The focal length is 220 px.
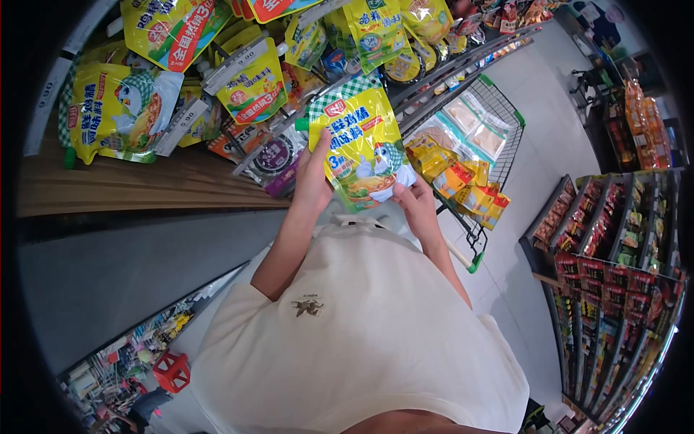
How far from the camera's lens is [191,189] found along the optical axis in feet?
1.46

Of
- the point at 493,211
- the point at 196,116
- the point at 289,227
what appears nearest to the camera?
the point at 196,116

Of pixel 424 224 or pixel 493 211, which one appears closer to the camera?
pixel 424 224

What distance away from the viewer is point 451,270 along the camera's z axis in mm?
417

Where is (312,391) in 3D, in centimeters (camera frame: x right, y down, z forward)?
(-3.5, 13.6, 13.8)

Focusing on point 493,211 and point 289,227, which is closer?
point 289,227

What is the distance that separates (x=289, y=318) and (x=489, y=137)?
1.25 meters

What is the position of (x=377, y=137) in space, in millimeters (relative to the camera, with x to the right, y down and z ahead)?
(32, -128, 319)

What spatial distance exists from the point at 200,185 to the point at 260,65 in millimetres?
341

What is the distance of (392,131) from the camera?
1.062 feet

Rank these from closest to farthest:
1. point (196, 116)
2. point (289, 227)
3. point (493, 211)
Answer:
1. point (196, 116)
2. point (289, 227)
3. point (493, 211)

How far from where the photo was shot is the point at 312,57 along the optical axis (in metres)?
0.39

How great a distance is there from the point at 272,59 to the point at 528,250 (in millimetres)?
2672

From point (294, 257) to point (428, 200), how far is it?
265mm

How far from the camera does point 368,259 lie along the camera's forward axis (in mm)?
336

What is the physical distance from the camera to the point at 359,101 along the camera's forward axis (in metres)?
0.29

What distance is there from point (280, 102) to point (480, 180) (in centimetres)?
78.6

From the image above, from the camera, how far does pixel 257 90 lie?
33.3 cm

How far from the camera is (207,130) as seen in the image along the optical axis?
408 millimetres

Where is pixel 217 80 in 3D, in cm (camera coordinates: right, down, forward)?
(-18.1, -18.4, 20.2)

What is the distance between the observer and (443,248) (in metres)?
0.41

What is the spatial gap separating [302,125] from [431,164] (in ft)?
2.11
